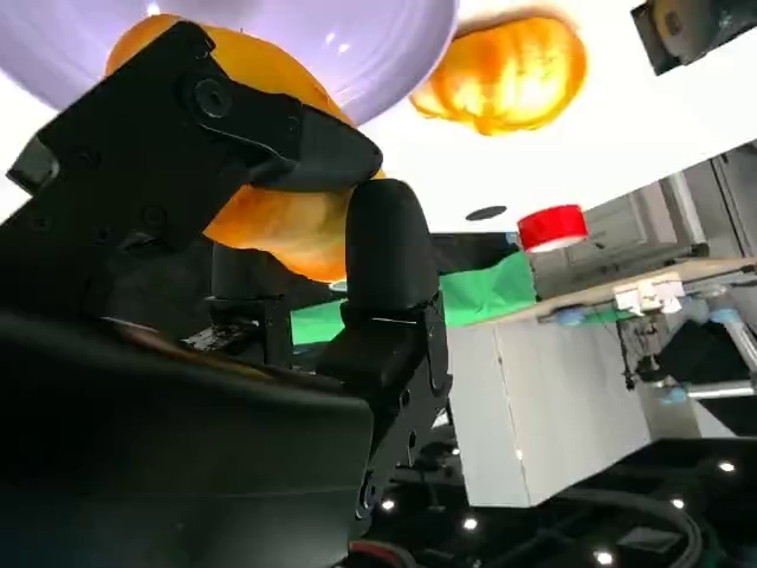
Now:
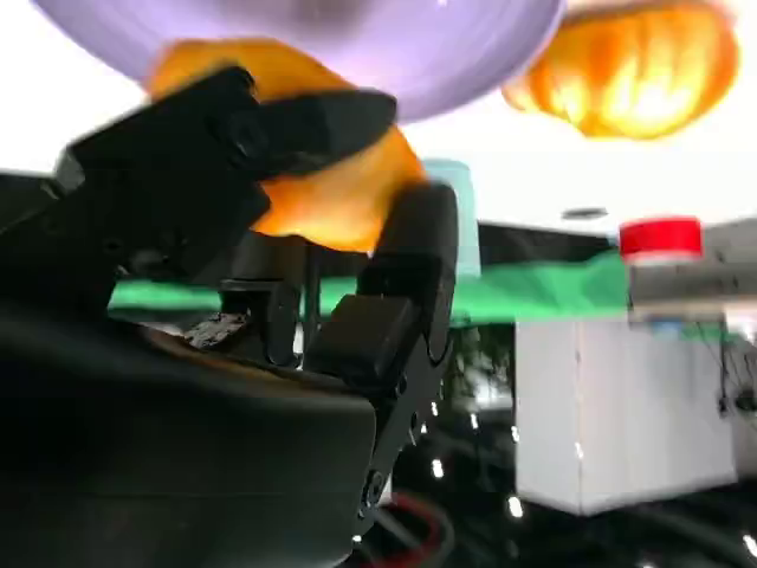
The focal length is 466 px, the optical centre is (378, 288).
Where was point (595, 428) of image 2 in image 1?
[528, 424]
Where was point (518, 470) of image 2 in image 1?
[466, 482]
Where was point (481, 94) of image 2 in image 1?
[395, 99]
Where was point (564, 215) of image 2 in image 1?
[470, 217]
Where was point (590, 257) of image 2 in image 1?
[498, 259]
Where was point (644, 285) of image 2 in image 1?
[545, 277]
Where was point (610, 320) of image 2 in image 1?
[521, 316]
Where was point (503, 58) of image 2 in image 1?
[410, 66]
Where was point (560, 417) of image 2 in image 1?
[494, 420]
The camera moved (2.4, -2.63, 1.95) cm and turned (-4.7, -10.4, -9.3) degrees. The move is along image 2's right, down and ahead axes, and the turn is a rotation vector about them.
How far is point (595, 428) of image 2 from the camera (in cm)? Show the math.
Same point in image 1: (528, 424)
Lens distortion: small
With the camera's turn undone = (528, 424) rotated by (4.7, 10.4, 9.3) degrees = (600, 422)
Disparity in y = 422 - 428 = -6 px, too small to triangulate
Estimated depth: about 227.6 cm
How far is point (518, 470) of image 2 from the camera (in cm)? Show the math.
Same point in image 1: (466, 482)
Lens distortion: small
With the camera's turn undone = (466, 482) rotated by (4.7, 10.4, 9.3) degrees = (522, 465)
Disparity in y = 465 - 470 = -5 px, too small to triangulate
Estimated depth: about 254.5 cm
